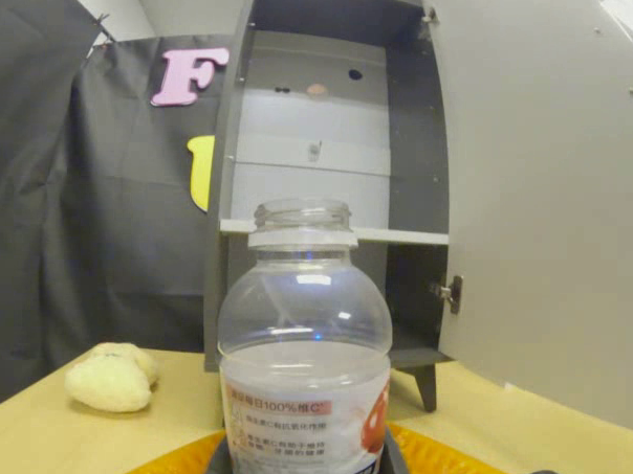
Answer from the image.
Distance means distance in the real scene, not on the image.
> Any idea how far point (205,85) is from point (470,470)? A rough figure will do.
1367 mm
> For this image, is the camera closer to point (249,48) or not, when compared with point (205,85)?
yes
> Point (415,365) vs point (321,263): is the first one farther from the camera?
yes
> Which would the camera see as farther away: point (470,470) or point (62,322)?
point (62,322)
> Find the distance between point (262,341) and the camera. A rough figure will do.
100 mm
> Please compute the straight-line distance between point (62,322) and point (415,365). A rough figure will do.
1005 mm
